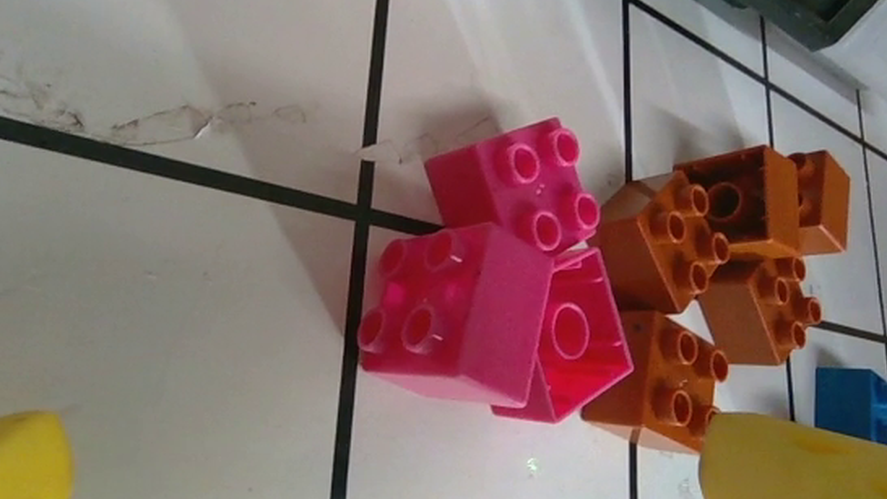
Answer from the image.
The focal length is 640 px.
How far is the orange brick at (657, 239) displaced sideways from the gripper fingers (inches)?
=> 3.0 inches to the right.
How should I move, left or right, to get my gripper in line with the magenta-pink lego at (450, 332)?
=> Right.
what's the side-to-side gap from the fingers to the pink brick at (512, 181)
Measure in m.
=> 0.029 meters to the right.
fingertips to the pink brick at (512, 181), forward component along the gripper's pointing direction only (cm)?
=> 6.3 centimeters.
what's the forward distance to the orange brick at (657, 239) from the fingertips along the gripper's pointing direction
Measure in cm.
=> 8.7 centimeters.
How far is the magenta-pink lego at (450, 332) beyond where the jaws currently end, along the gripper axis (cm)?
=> 2.9 centimeters.
